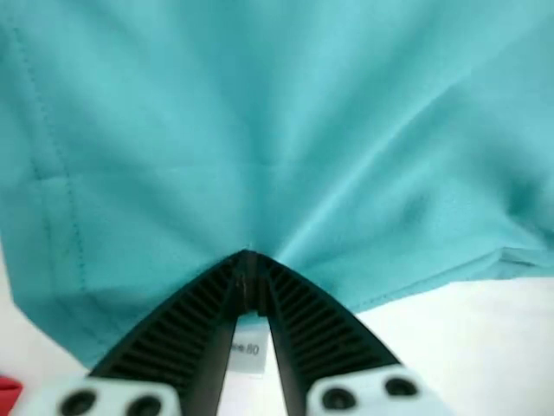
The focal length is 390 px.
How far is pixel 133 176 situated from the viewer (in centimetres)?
12.2

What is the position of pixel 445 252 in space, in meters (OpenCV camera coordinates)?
(0.058, 0.015, 0.135)

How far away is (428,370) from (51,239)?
0.149 meters

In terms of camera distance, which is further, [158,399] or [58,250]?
[58,250]

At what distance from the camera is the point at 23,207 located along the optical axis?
0.400 feet

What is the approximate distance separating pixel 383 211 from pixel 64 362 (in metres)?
0.137

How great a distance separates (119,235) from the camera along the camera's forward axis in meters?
0.128

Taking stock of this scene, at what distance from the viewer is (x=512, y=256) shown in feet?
0.450

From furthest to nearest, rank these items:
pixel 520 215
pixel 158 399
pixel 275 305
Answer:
pixel 520 215
pixel 275 305
pixel 158 399

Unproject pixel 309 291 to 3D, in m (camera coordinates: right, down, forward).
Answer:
(0.009, 0.023, 0.107)

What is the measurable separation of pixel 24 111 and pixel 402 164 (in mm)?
116

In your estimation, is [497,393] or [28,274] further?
[497,393]

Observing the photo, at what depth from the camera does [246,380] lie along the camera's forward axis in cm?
16.2

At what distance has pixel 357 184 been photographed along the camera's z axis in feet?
0.419

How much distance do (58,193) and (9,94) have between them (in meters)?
0.031

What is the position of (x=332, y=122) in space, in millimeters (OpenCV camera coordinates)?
(17, -27, 121)

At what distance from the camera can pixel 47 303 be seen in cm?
13.0

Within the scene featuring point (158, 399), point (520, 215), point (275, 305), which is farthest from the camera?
point (520, 215)

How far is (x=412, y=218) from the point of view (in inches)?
5.22

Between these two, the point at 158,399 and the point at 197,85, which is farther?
the point at 197,85

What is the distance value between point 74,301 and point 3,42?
0.080 metres

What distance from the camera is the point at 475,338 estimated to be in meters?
0.154

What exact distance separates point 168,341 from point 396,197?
3.31 inches
